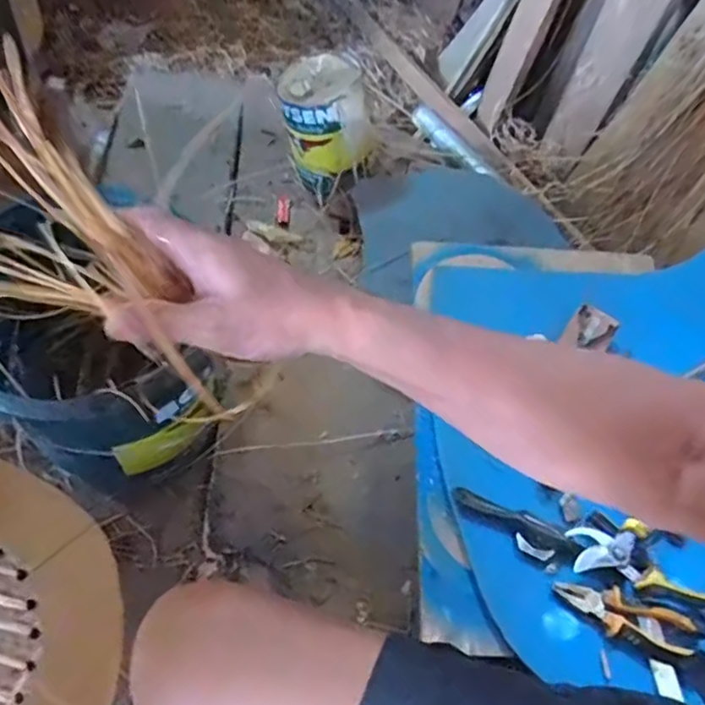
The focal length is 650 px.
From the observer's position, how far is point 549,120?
1.384 metres

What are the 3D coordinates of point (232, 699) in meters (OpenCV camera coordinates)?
(-0.071, 0.204, 0.383)

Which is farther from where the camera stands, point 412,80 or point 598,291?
point 412,80

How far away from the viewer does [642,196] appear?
1079 millimetres

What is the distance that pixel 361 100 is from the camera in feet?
3.870

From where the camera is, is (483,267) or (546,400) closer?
(546,400)

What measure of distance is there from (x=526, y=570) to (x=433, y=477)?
14.2 cm

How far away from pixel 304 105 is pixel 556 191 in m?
0.488

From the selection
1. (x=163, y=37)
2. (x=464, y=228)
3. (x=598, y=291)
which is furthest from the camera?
(x=163, y=37)

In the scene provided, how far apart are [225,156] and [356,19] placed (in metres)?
0.744

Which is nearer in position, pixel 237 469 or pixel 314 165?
pixel 237 469

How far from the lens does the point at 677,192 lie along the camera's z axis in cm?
102.5

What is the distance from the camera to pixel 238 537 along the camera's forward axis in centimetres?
89.1

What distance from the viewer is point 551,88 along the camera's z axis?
53.05 inches

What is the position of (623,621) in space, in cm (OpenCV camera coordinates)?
(28.4, 28.3, 68.3)

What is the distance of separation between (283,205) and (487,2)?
31.12 inches

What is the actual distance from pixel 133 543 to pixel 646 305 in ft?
2.471

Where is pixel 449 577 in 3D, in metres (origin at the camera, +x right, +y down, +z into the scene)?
(0.107, 0.249, 0.718)

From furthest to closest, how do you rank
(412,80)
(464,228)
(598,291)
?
1. (412,80)
2. (464,228)
3. (598,291)

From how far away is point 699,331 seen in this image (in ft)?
2.663

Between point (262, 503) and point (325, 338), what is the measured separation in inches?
22.74

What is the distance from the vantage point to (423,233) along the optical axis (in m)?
1.155

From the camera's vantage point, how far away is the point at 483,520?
2.416 feet
